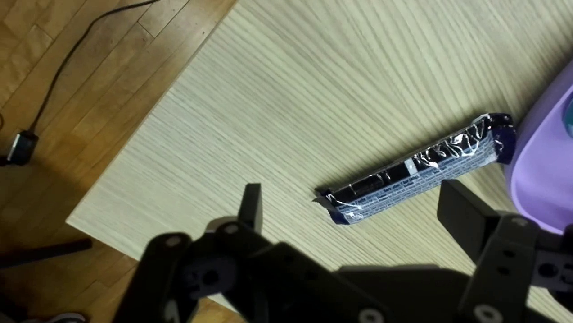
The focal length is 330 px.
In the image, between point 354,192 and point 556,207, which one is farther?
point 556,207

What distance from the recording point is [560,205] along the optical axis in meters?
0.304

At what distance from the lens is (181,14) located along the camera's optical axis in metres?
0.879

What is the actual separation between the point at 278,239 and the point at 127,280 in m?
1.273

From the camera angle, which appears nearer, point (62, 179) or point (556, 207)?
point (556, 207)

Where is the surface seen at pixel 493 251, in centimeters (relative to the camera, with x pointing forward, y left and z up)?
(9.0, -5.7, -2.4)

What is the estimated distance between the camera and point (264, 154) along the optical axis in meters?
0.268

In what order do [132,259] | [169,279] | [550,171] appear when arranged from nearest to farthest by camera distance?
[169,279] → [550,171] → [132,259]

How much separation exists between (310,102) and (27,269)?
1521mm

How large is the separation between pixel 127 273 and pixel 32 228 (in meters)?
0.371

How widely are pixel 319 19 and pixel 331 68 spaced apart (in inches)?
1.36

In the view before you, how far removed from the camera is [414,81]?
24.5cm

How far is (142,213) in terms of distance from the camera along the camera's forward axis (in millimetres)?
289

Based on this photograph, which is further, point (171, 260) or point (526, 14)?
point (526, 14)

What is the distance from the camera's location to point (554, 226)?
0.283m

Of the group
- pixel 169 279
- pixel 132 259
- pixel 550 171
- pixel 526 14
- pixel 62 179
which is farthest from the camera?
pixel 132 259

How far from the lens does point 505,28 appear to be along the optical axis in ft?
0.751

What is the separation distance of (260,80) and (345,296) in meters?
0.189

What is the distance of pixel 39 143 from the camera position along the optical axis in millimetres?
1043

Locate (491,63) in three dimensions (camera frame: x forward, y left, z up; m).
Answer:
(0.241, -0.151, 0.072)

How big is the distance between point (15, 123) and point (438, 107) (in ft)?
3.967

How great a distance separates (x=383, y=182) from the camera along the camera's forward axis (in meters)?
0.264

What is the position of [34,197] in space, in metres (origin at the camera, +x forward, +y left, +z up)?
(1.137, 0.864, -0.123)
